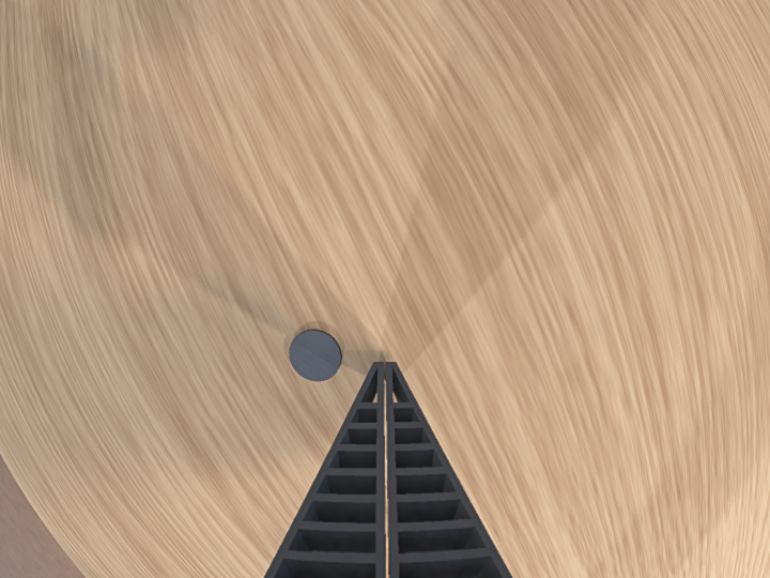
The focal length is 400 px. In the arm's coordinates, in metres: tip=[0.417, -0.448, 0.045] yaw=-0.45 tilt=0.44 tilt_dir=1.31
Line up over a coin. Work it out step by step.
Coin: at (316, 355)
Where the gripper would land: (385, 369)
Error right in the image ~ -0.029 m
Error up in the image ~ 0.006 m
Image right, in the arm's axes = (cos(yaw), sin(yaw)) = (cos(-0.45), sin(-0.45)) = (0.900, -0.435)
Image up, in the arm's axes = (-sin(yaw), cos(yaw)) = (0.435, 0.900)
Move = error right * image right + error up * image up = -0.029 * (0.900, -0.435) + 0.006 * (0.435, 0.900) = (-0.023, 0.018) m
Target = tip + move = (0.417, -0.448) + (-0.023, 0.018) = (0.394, -0.430) m
Distance to move = sqrt((-0.023)**2 + 0.018**2) = 0.029 m
Lined up already (within 0.02 m)? 0.029 >= 0.02, so no
